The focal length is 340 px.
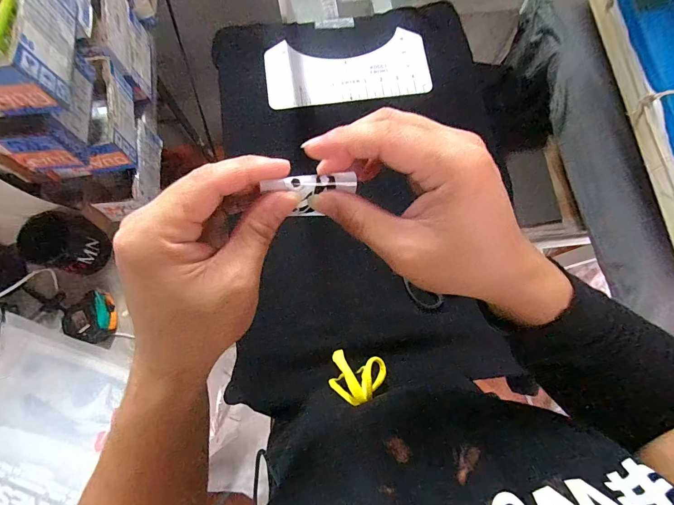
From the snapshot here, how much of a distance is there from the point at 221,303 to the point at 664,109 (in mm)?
531

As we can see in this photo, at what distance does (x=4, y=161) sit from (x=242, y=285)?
1.531 ft

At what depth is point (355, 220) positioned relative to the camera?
0.185 meters

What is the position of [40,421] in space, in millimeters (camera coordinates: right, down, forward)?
(-457, 260, 530)

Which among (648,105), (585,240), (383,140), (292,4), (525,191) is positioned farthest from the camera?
(292,4)

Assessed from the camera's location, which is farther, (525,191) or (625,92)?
(525,191)

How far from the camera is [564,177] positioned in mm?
590

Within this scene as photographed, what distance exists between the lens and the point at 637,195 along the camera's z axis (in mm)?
486

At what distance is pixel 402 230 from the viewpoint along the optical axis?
0.177m

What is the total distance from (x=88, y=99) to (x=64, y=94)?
99mm

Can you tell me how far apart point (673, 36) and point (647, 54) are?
34 mm

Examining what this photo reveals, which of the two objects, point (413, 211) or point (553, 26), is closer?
point (413, 211)

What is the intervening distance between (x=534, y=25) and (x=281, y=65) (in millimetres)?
449

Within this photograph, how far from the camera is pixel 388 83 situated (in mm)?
541

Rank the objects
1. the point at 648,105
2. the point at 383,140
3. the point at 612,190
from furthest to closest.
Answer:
the point at 612,190 > the point at 648,105 > the point at 383,140

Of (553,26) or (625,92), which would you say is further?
(553,26)

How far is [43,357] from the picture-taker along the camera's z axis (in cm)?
56.9

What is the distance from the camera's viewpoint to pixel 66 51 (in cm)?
40.0

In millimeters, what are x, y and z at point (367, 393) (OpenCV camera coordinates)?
(30, 140, 341)

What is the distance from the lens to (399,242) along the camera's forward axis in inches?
7.01

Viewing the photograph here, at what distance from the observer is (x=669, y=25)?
1.367 ft

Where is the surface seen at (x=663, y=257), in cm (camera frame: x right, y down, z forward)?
(42.7, 0.6, 45.2)

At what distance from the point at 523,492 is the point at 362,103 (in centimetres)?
49.9
